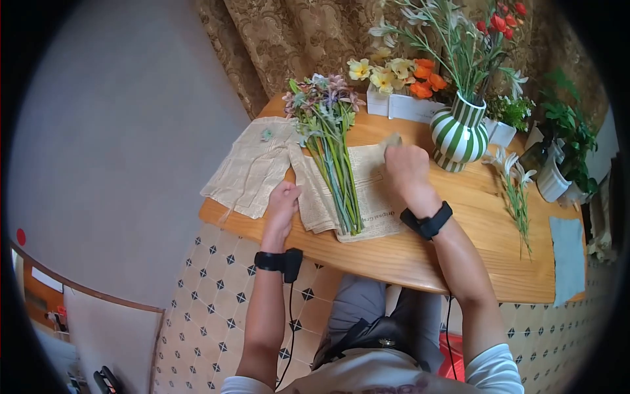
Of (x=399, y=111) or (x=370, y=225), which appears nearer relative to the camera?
(x=370, y=225)

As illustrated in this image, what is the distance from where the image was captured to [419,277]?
1.151ft

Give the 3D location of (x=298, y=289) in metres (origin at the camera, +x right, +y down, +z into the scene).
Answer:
(-0.103, 0.504, 1.117)

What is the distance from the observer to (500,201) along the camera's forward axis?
36.3 cm

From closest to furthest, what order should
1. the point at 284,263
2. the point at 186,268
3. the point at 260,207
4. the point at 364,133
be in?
the point at 284,263 < the point at 260,207 < the point at 364,133 < the point at 186,268

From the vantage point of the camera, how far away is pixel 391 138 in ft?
1.639

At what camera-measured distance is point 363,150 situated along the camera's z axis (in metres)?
0.519

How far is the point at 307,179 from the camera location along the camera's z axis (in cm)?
43.8

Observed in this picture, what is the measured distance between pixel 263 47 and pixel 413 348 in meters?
1.343

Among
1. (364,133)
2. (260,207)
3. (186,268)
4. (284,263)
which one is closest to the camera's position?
(284,263)

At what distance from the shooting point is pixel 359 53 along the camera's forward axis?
73.4 cm

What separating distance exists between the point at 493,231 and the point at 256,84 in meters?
1.444

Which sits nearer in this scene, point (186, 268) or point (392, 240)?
point (392, 240)

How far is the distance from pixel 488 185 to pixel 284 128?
0.634m

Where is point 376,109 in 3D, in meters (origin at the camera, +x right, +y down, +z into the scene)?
(0.189, -0.295, 0.563)

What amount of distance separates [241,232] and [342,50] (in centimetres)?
91.4

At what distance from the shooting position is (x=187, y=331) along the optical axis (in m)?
1.118

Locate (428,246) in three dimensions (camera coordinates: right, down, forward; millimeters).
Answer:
(235, 90, 371)

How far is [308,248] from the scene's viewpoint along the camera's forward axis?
1.422ft

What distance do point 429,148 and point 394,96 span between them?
0.590 feet

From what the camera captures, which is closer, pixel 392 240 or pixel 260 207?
pixel 392 240

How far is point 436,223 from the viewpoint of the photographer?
26.3 centimetres

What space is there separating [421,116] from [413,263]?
0.430 metres
